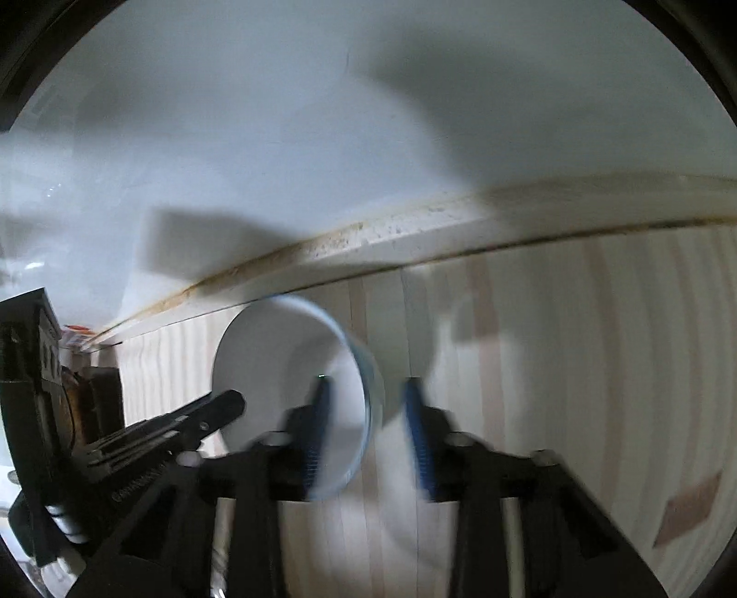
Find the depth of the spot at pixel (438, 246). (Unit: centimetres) 15.2
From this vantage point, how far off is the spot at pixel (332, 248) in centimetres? 15.5
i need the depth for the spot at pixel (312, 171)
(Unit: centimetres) 9.1
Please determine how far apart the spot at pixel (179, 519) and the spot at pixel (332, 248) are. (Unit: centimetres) 14.3
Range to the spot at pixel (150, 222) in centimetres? 10.1
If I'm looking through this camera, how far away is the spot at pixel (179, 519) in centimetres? 4.4
